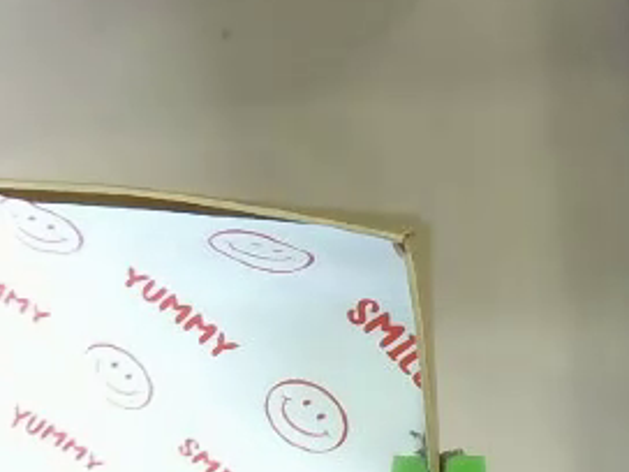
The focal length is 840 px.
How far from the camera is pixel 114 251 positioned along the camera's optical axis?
0.138 metres

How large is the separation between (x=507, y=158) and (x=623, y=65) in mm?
51

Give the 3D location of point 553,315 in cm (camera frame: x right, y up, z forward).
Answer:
(9.1, -3.0, 30.9)

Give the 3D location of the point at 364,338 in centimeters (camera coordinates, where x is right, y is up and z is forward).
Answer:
(0.8, -1.7, 13.7)

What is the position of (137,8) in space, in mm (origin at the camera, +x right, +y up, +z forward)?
(-64, 80, 286)

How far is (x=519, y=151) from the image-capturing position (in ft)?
0.928

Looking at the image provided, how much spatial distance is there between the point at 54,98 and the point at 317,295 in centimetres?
21.0

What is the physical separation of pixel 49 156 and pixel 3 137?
0.022m

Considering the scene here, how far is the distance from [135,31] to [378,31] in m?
0.087

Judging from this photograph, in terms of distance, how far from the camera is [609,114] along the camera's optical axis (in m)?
0.271

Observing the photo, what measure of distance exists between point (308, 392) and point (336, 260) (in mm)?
26

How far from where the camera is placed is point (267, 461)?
15.2 cm

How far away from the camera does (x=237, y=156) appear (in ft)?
0.999

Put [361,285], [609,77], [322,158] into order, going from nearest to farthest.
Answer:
1. [361,285]
2. [609,77]
3. [322,158]

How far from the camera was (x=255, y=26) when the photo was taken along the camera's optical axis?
28.1 centimetres

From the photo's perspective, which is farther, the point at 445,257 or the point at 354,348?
the point at 445,257

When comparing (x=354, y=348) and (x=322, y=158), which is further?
(x=322, y=158)

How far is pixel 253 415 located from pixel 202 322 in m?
0.020

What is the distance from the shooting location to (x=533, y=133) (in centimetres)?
27.9

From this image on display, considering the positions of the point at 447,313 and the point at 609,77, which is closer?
the point at 609,77

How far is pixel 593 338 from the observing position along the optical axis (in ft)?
1.018

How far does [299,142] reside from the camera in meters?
0.297

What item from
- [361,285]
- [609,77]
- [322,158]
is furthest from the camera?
[322,158]
